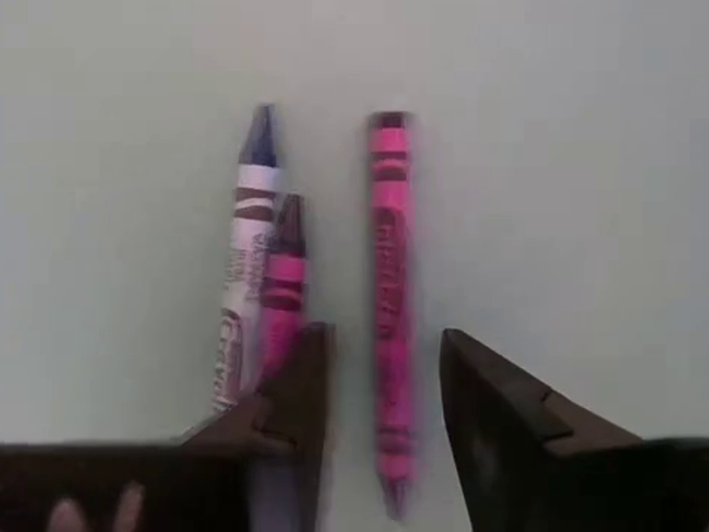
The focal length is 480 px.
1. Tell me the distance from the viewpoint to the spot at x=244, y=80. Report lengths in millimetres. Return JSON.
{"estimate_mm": 106}
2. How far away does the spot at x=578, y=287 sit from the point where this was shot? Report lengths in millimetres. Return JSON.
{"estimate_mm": 124}
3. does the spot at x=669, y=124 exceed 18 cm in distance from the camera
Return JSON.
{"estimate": false}
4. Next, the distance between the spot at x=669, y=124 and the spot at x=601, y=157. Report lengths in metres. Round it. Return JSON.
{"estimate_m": 0.02}
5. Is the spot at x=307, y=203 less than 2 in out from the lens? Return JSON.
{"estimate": false}
